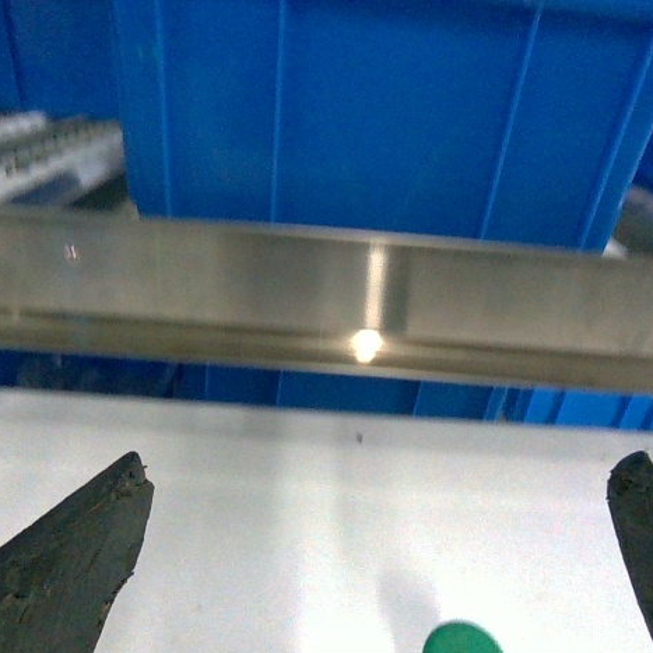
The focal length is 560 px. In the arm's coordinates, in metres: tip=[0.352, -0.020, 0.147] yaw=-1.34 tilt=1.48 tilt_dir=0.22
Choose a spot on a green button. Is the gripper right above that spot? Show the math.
Green button: at (457, 646)
Spot straight below the gripper: below the image
Error right in the image: about 0.056 m
Error up in the image: about 0.051 m
Image right, in the arm's axes = (cos(yaw), sin(yaw)) = (cos(-1.34), sin(-1.34)) = (0.229, -0.973)
Image up, in the arm's axes = (-sin(yaw), cos(yaw)) = (0.973, 0.229)
Move = error right * image right + error up * image up = 0.056 * (0.229, -0.973) + 0.051 * (0.973, 0.229) = (0.062, -0.043) m
Target = tip + move = (0.352, -0.020) + (0.062, -0.043) = (0.414, -0.063) m
Length of the move = sqrt(0.062^2 + (-0.043)^2) = 0.075 m
Lined up (within 0.02 m)? 0.075 >= 0.02, so no
